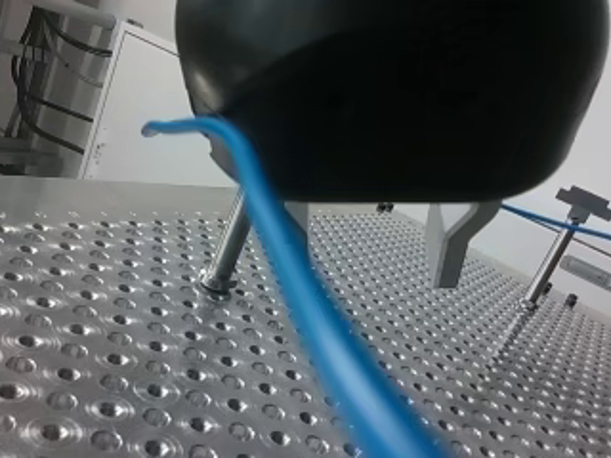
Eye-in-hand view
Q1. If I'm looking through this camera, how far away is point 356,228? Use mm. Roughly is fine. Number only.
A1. 552

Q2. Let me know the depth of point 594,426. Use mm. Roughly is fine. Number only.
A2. 316

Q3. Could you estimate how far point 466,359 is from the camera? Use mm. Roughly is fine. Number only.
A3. 338

